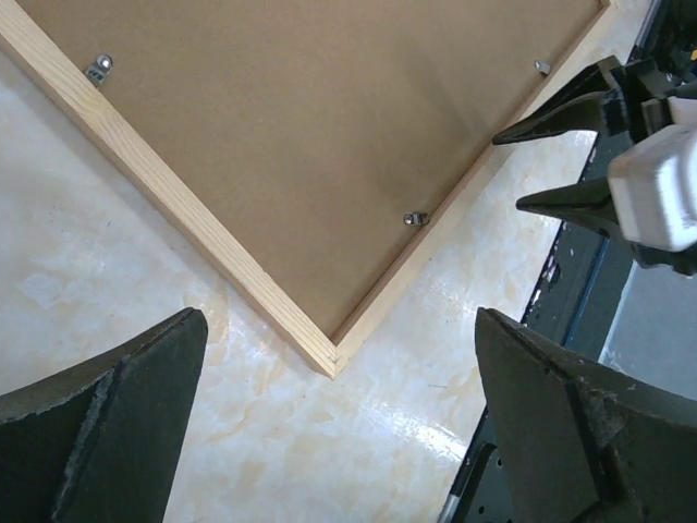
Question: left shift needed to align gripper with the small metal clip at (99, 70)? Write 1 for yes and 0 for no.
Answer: 1

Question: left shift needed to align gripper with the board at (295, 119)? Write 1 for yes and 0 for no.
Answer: 1

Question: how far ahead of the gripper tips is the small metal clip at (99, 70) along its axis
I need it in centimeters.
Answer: approximately 13.4 cm

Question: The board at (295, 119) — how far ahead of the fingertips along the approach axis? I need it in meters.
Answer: approximately 0.168 m

